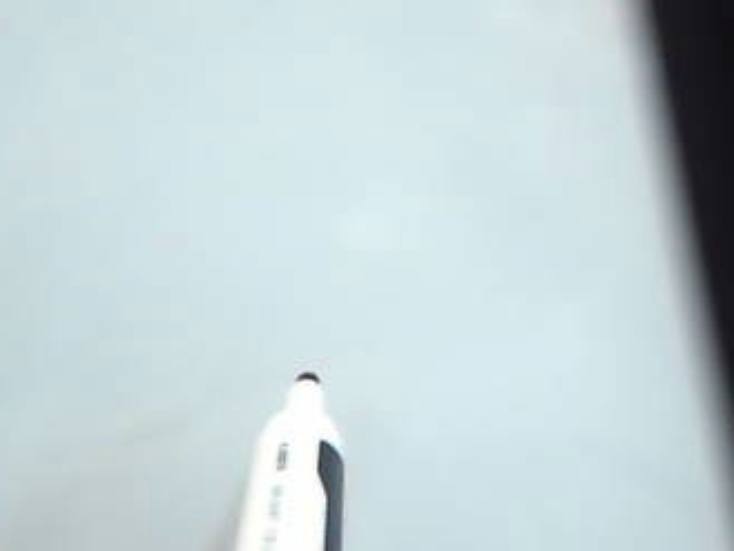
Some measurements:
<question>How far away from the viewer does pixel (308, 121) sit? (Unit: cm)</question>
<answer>Approximately 20.4 centimetres.</answer>
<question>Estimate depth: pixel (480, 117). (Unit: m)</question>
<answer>Roughly 0.202 metres from the viewpoint.</answer>
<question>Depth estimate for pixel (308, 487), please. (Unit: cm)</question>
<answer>Its depth is about 13.9 centimetres.</answer>
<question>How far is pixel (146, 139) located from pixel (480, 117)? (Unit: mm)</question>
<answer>Best guess: 66 millimetres.</answer>
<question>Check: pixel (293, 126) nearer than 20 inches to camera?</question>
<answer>Yep.</answer>
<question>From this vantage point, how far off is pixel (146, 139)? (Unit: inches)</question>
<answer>Pixel (146, 139) sits about 8.0 inches away.</answer>
